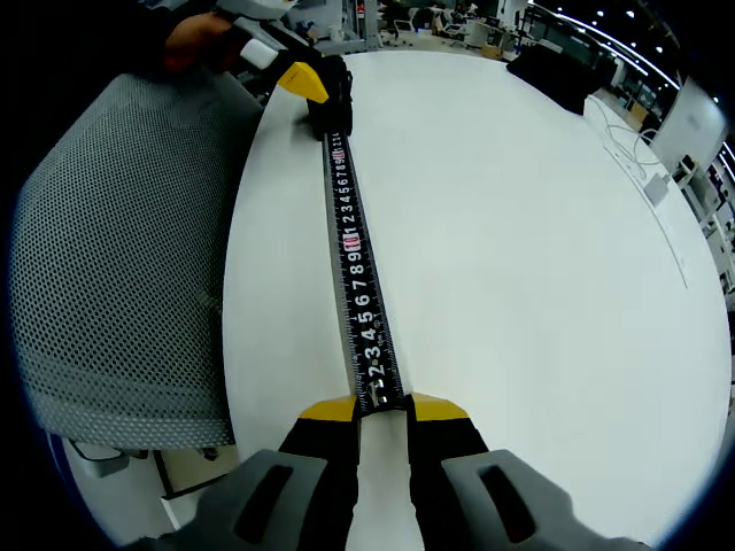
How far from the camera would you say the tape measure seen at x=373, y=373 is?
I'd estimate 12.0 centimeters.

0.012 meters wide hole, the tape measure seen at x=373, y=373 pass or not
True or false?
false

